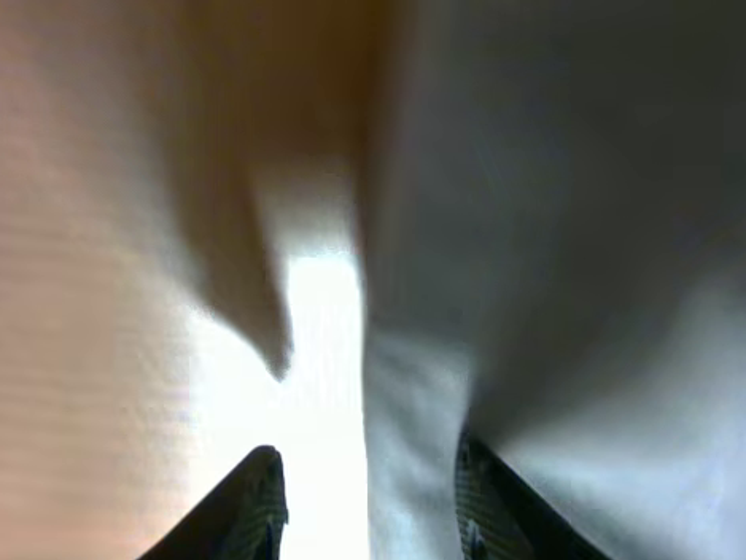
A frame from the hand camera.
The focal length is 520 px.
1. Please find the distance between the grey fabric located at column 624, row 264 and the gripper's fingertips. Answer in cm. Round it.
roughly 6 centimetres
